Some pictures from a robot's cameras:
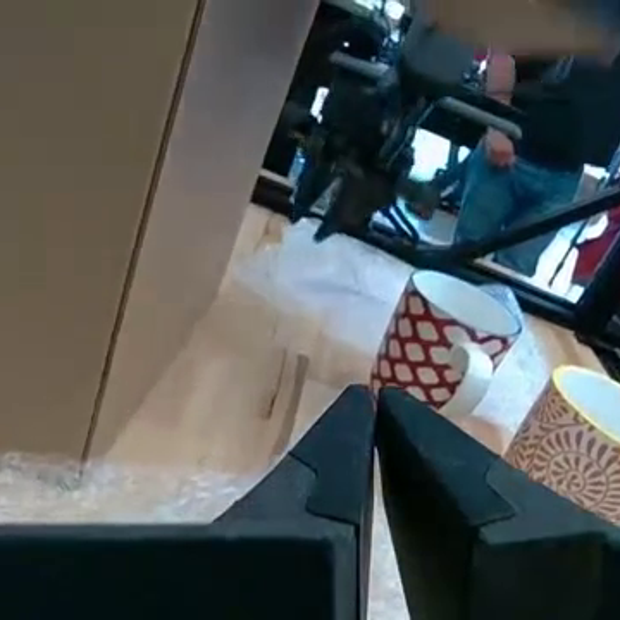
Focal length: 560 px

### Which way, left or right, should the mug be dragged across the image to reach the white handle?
left

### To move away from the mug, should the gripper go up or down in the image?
up

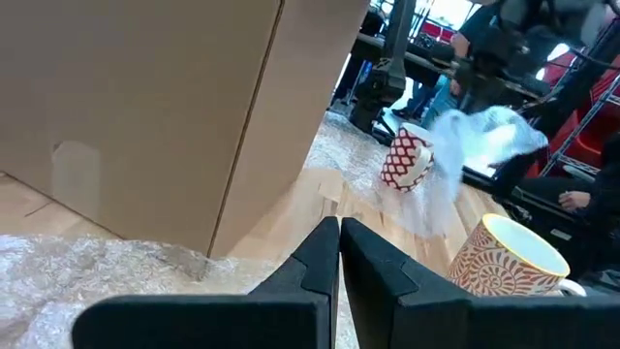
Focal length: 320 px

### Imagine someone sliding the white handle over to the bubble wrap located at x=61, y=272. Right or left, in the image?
left

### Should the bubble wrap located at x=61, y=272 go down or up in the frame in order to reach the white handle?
up

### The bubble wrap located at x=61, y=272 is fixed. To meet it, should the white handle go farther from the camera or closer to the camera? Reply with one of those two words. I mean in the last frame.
closer

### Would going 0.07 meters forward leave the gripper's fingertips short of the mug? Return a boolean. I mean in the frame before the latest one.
true

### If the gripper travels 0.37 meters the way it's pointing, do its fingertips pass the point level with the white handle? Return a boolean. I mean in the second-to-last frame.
true

